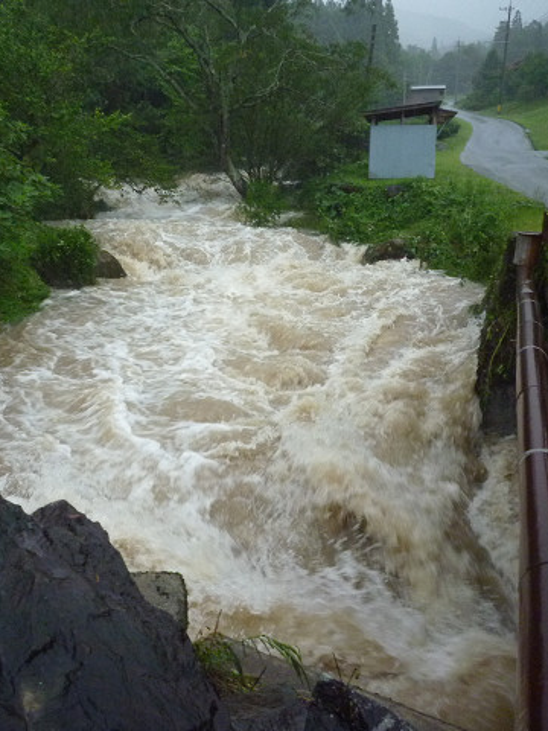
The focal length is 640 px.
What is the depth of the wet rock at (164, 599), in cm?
310.4
